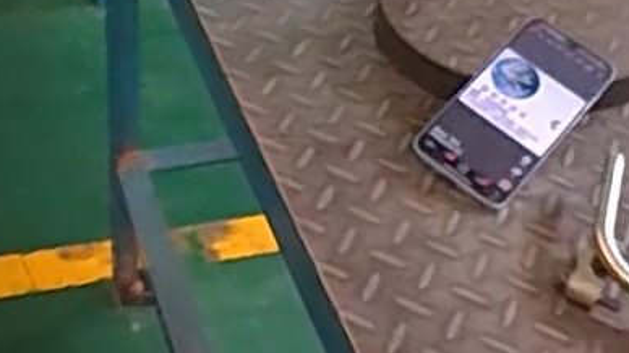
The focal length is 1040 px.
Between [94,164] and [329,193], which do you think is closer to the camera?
[329,193]

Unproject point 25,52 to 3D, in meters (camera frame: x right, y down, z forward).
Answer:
(-0.485, -0.208, 1.733)

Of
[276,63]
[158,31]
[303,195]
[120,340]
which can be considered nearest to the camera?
[303,195]

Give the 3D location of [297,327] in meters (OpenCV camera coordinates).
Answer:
(-0.023, 0.202, 1.403)

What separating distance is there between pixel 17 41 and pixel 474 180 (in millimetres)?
1226

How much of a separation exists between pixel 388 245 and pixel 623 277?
14.8 centimetres

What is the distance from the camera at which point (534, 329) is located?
0.628 metres

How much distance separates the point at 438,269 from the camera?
25.73 inches

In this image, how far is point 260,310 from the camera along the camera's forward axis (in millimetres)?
1433

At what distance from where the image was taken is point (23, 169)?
156.8 cm

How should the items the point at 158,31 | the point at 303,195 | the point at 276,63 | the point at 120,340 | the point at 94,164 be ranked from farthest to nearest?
the point at 158,31
the point at 94,164
the point at 120,340
the point at 276,63
the point at 303,195

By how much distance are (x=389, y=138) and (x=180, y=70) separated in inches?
42.61

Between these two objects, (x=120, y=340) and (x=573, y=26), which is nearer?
(x=573, y=26)

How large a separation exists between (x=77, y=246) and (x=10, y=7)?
55.4 cm

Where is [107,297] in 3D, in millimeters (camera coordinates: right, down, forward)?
(-276, 161, 1398)

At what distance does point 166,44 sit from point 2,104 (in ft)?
0.943

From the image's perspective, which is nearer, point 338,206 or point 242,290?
point 338,206

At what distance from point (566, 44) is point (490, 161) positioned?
11.3cm

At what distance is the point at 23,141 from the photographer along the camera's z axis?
160.1 cm

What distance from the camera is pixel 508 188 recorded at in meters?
0.692

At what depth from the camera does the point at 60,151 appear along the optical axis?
1598 mm

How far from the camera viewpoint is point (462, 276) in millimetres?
653

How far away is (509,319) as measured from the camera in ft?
2.071
